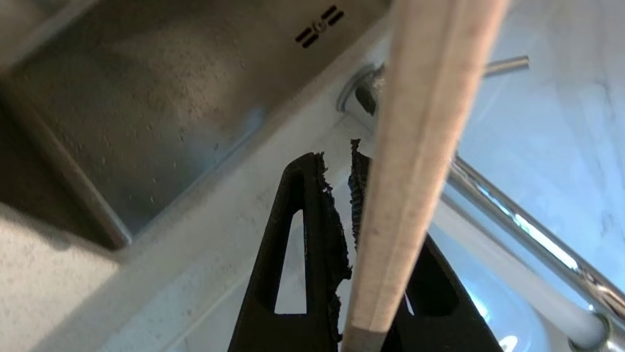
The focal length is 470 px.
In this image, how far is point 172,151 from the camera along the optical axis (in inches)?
15.07

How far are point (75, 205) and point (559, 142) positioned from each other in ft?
1.489

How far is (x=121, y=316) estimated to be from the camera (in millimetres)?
397

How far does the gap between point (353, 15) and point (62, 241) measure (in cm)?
30.0

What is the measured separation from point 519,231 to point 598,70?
236 millimetres

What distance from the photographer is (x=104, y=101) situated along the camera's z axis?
39.4cm

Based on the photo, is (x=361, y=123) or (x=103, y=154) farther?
(x=361, y=123)

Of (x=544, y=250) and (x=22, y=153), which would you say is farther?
(x=544, y=250)

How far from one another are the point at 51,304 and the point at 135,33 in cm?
24.1

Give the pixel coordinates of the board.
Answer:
(430, 109)

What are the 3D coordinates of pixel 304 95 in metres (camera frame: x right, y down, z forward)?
(-0.008, -0.068, 0.402)

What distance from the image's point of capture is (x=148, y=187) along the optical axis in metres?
0.373

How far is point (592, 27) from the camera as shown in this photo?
53.1 cm

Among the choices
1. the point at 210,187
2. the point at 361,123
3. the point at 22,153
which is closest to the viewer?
the point at 22,153

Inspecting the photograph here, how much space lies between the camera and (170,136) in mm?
386

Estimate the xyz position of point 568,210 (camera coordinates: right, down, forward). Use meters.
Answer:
(0.247, 0.033, 0.462)

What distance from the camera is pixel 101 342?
40.1 centimetres

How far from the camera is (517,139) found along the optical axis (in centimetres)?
48.7
